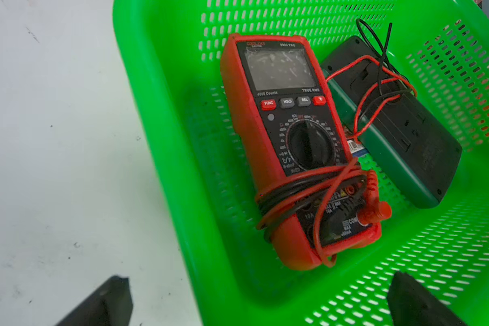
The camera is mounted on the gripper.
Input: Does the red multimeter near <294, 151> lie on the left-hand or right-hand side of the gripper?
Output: right
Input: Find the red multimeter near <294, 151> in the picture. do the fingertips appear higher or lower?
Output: lower
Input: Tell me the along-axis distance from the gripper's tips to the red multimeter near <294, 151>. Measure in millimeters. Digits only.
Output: 103
